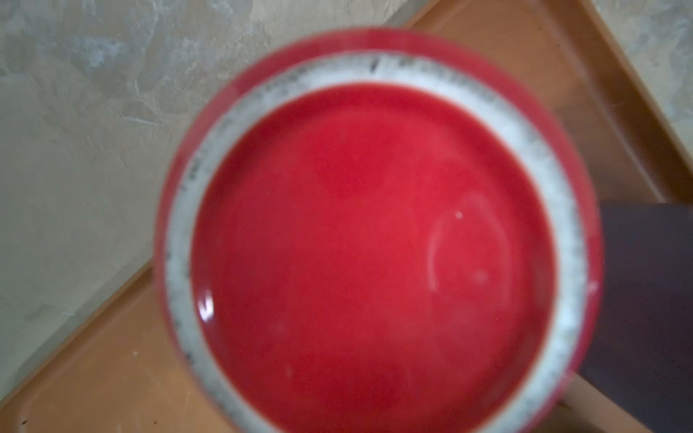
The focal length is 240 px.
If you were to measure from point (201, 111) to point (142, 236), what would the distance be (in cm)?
7.3

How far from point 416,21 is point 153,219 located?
0.165m

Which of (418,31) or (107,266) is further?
(107,266)

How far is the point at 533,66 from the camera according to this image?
119 millimetres

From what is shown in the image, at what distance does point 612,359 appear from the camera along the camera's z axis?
0.297 ft

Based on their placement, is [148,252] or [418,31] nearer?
[418,31]

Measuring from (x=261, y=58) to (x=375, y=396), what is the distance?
0.459 ft

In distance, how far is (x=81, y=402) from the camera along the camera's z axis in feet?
0.470

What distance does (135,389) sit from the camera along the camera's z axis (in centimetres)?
14.1

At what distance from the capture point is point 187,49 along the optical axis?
126 millimetres

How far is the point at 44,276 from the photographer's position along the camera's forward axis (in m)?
0.141

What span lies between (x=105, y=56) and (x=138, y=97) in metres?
0.026

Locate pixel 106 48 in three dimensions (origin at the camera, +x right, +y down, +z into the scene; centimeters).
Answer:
(-11.9, -7.9, 12.7)

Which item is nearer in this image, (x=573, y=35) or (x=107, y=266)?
(x=573, y=35)

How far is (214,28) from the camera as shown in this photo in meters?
0.125

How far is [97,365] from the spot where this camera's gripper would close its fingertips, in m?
0.147

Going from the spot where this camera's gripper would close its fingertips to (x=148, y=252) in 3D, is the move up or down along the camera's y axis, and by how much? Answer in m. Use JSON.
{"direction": "up", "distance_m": 0.028}

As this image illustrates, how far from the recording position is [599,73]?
4.53 inches

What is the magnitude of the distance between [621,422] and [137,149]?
0.298m

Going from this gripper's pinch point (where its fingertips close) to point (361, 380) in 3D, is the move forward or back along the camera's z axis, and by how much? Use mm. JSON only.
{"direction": "back", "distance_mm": 44}

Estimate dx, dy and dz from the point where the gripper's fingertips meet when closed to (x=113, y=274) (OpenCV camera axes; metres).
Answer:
(-0.124, -0.016, 0.045)

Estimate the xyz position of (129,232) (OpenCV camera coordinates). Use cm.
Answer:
(-11.4, 1.2, 13.6)

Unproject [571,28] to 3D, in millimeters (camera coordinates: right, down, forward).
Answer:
(112, -79, 113)

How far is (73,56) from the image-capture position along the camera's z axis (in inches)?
5.05

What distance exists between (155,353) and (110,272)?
50 millimetres
